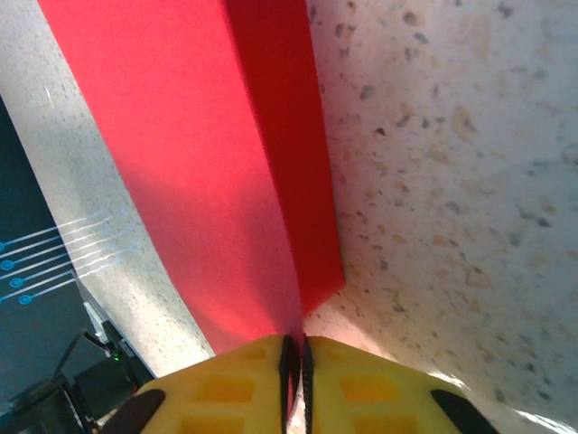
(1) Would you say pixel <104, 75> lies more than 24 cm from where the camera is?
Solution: no
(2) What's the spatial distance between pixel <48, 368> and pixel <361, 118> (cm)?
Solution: roughly 85.7 cm
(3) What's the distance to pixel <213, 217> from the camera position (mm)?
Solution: roughly 107 mm
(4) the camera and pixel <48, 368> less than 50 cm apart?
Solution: no
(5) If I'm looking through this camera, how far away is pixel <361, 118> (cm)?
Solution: roughly 7.4 cm
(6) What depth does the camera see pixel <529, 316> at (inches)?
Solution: roughly 2.5 in
